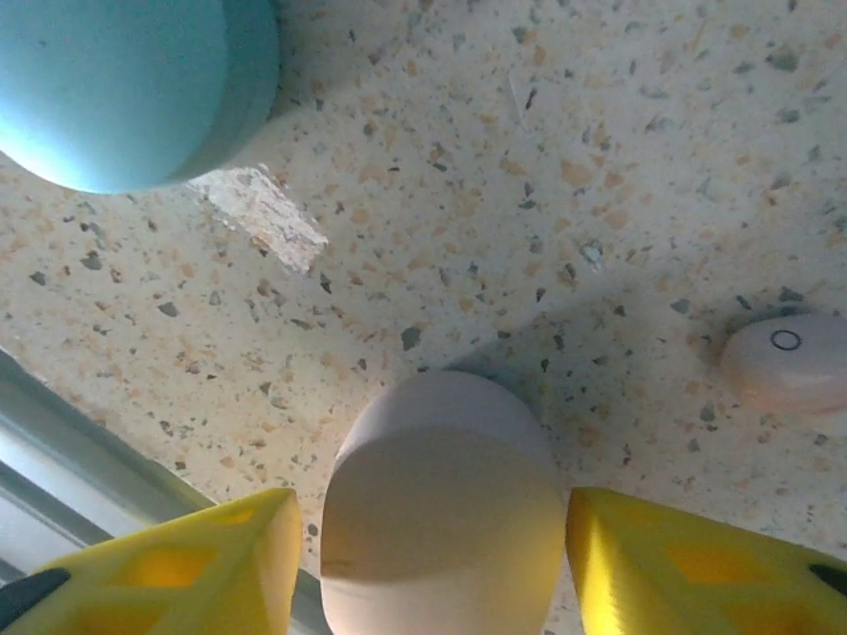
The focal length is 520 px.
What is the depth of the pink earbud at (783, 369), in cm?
9.0
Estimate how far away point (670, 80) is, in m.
0.078
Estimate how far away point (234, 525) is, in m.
0.075
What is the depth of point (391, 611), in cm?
8.7
